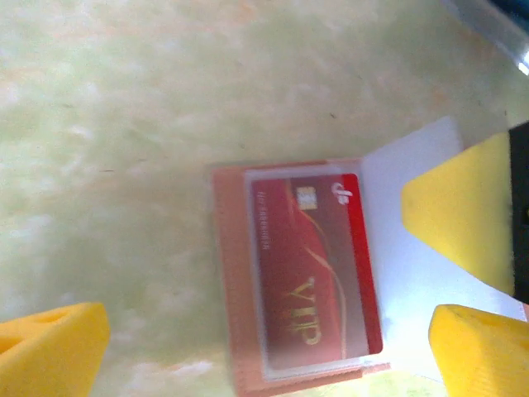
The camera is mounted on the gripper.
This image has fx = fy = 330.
how wide is the red credit card at (318, 314), more than 100mm? Answer: Nope
how long is the thing, the red credit card at (318, 314)
(in mm) Digits only. Answer: 88
How far away does the red credit card at (318, 314) sit from the point where this was shot (mm)? Digits only. Answer: 149
